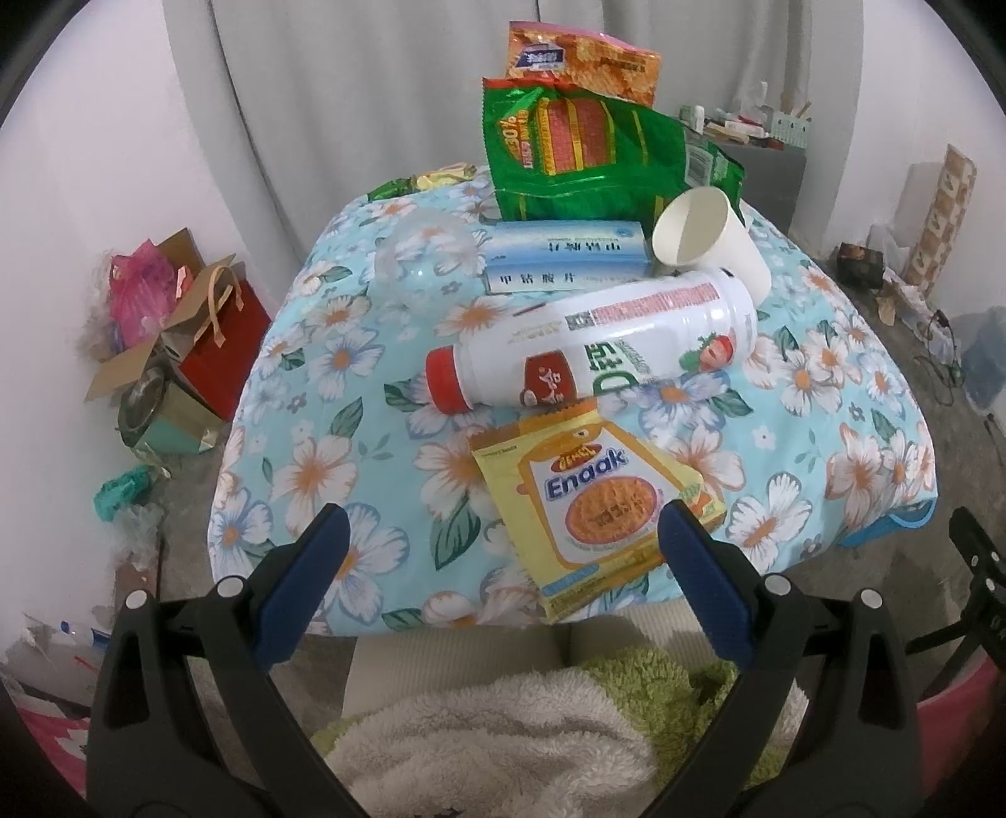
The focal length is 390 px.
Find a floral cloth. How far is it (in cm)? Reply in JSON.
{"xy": [812, 435], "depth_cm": 18.6}
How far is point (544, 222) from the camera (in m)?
0.316
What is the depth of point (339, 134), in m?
0.855
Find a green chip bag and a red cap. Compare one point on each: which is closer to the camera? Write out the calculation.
Green chip bag: pixel (571, 151), depth: about 25.7 cm
Red cap: pixel (441, 373), depth: about 21.4 cm
Compare the depths: 21.4 < 25.7
Closer to the camera: red cap
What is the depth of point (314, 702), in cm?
51.8
